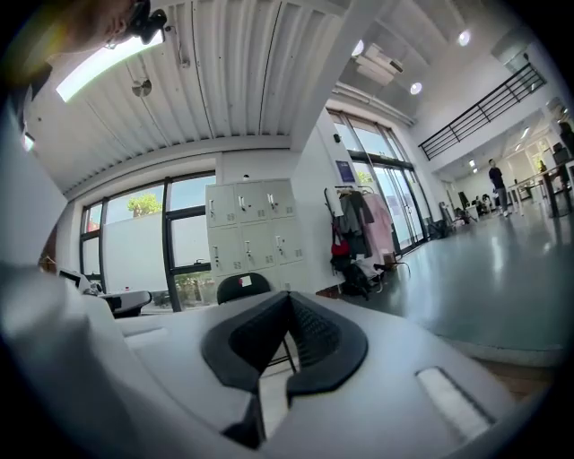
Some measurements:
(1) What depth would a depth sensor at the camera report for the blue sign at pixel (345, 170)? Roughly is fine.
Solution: roughly 2.3 m
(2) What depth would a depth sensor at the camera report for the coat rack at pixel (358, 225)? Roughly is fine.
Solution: roughly 1.6 m
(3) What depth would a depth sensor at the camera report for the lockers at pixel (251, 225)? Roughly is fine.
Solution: roughly 1.2 m
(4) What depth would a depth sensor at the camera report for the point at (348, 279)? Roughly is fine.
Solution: roughly 1.6 m
